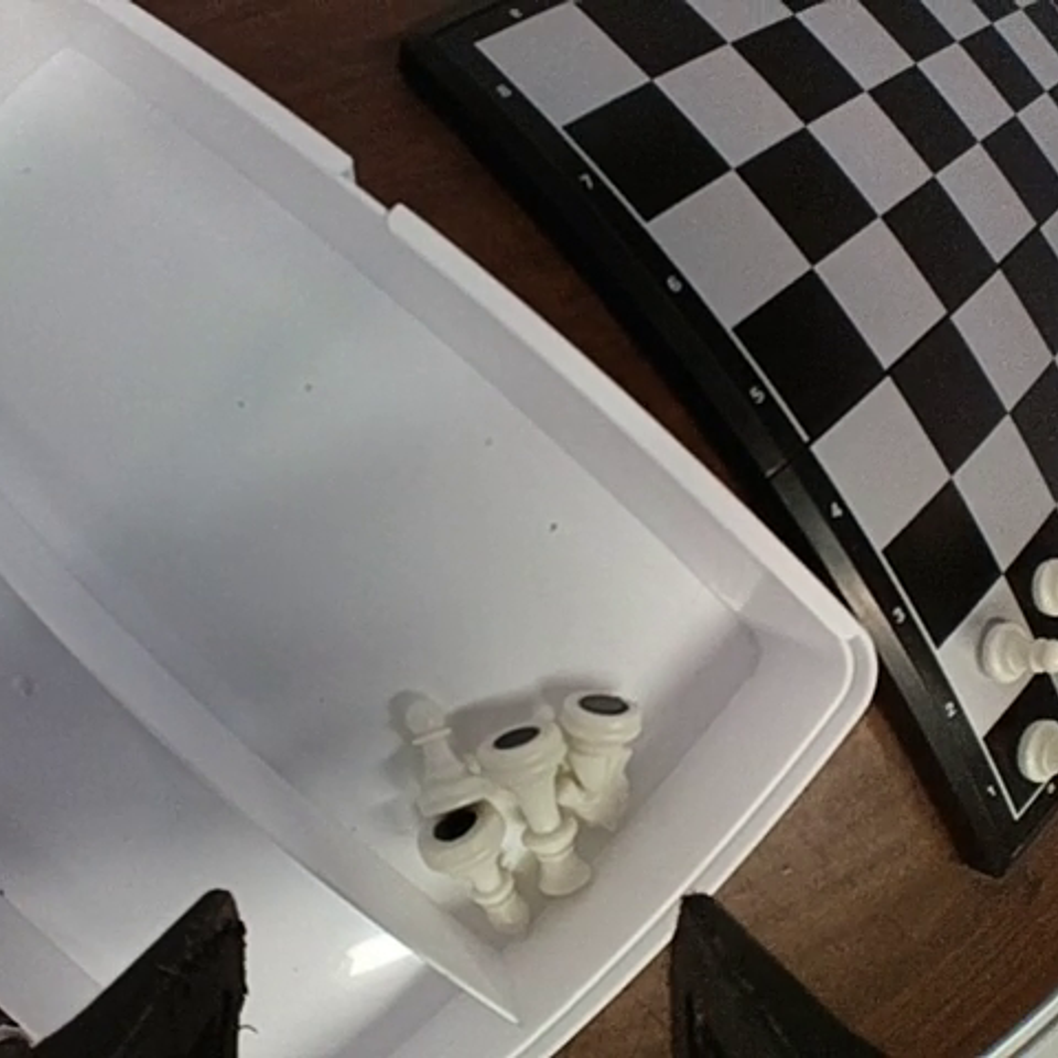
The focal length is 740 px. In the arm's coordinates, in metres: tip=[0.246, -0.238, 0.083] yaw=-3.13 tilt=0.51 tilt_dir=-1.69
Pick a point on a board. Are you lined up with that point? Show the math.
Board: at (851, 210)
Going straight down, the gripper lands at: (439, 822)
Gap right in the picture ≈ 0.108 m
Gap up in the picture ≈ 0.148 m
Picture right, in the arm's axes = (cos(yaw), sin(yaw)) = (cos(-3.13), sin(-3.13)) = (-1.000, -0.012)
Picture up, in the arm's axes = (-sin(yaw), cos(yaw)) = (0.012, -1.000)
Move = gap right × picture right + gap up × picture up = 0.108 × (-1.000, -0.012) + 0.148 × (0.012, -1.000) = (-0.106, -0.149) m
Goal = tip + move = (0.246, -0.238) + (-0.106, -0.149) = (0.140, -0.387) m
Length of the move = √((-0.106)² + (-0.149)²) = 0.183 m
Lined up (within 0.02 m)? 0.183 ≥ 0.02, so no
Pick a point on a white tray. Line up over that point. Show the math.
White tray: at (150, 457)
Going straight down, the gripper lands at: (439, 822)
Gap right in the picture ≈ -0.066 m
Gap up in the picture ≈ 0.079 m
Picture right, in the arm's axes = (cos(yaw), sin(yaw)) = (cos(-3.13), sin(-3.13)) = (-1.000, -0.012)
Picture up, in the arm's axes = (-sin(yaw), cos(yaw)) = (0.012, -1.000)
Move = gap right × picture right + gap up × picture up = -0.066 × (-1.000, -0.012) + 0.079 × (0.012, -1.000) = (0.067, -0.078) m
Goal = tip + move = (0.246, -0.238) + (0.067, -0.078) = (0.313, -0.316) m
Length of the move = √(0.067² + (-0.078)²) = 0.103 m
Lined up before moving (within 0.02 m)? 0.103 ≥ 0.02, so no
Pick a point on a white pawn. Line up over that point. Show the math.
White pawn: at (1012, 655)
Going straight down, the gripper lands at: (439, 822)
Gap right in the picture ≈ 0.146 m
Gap up in the picture ≈ 0.031 m
Picture right, in the arm's axes = (cos(yaw), sin(yaw)) = (cos(-3.13), sin(-3.13)) = (-1.000, -0.012)
Picture up, in the arm's axes = (-sin(yaw), cos(yaw)) = (0.012, -1.000)
Move = gap right × picture right + gap up × picture up = 0.146 × (-1.000, -0.012) + 0.031 × (0.012, -1.000) = (-0.146, -0.033) m
Goal = tip + move = (0.246, -0.238) + (-0.146, -0.033) = (0.100, -0.271) m
Length of the move = √((-0.146)² + (-0.033)²) = 0.150 m
Lined up before moving (within 0.02 m)? 0.150 ≥ 0.02, so no
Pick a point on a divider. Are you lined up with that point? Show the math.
Divider: at (23, 560)
Going straight down, the gripper lands at: (439, 822)
Gap right in the picture ≈ -0.089 m
Gap up in the picture ≈ 0.053 m
Picture right, in the arm's axes = (cos(yaw), sin(yaw)) = (cos(-3.13), sin(-3.13)) = (-1.000, -0.012)
Picture up, in the arm's axes = (-sin(yaw), cos(yaw)) = (0.012, -1.000)
Move = gap right × picture right + gap up × picture up = -0.089 × (-1.000, -0.012) + 0.053 × (0.012, -1.000) = (0.090, -0.052) m
Goal = tip + move = (0.246, -0.238) + (0.090, -0.052) = (0.336, -0.290) m
Length of the move = √(0.090² + (-0.052)²) = 0.104 m
Lined up (within 0.02 m)? 0.104 ≥ 0.02, so no
